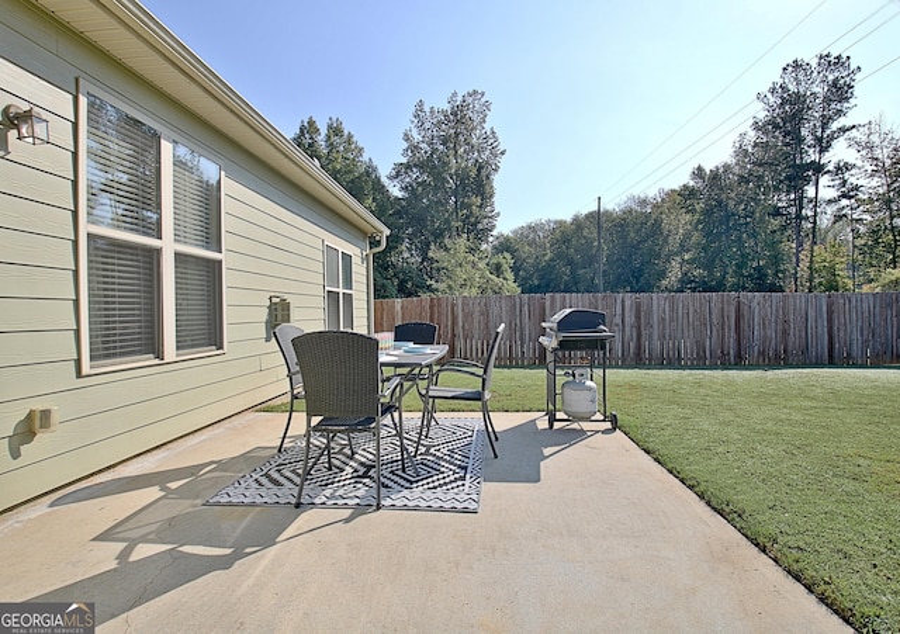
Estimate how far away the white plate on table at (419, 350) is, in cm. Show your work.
Edges: (402, 350), (432, 350)
True size: about 25.9 cm
Apparent size = 432 - 402 = 30 px
Focal length: about 470 px
Depth = focal length * true size / apparent size = 470 * 25.9 / 30 = 405.8 cm
